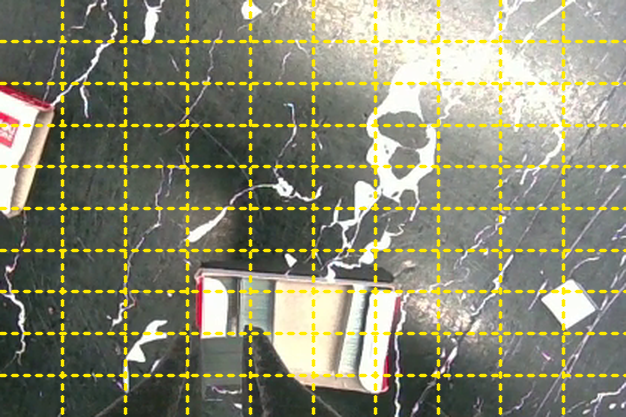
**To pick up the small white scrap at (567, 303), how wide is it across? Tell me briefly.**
0.013 m, roughly.

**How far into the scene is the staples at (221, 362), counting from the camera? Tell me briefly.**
Roughly 0.159 m from the viewpoint.

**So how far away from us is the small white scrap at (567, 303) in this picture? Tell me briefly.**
Roughly 0.199 m.

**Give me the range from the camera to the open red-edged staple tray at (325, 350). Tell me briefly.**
Looks like 0.212 m.

